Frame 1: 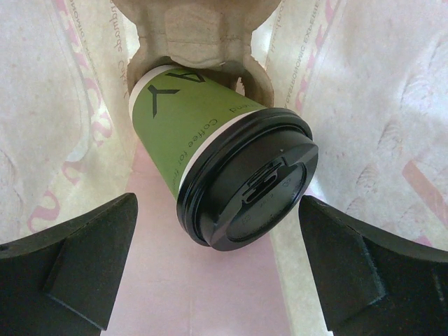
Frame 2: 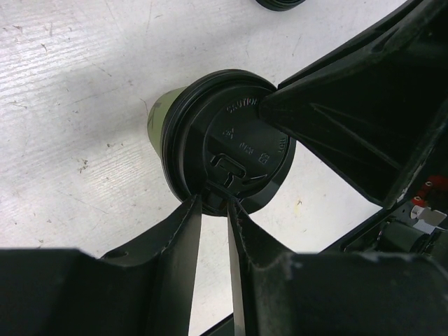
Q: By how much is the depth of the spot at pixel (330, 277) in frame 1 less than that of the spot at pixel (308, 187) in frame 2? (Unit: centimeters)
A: 25.9 centimeters
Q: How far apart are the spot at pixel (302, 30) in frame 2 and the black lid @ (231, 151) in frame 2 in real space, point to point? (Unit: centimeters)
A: 21.3 centimeters
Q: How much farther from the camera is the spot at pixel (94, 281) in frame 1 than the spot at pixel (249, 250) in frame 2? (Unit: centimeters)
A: 2.2 centimeters
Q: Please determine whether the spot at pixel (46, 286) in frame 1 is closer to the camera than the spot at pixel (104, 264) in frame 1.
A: yep
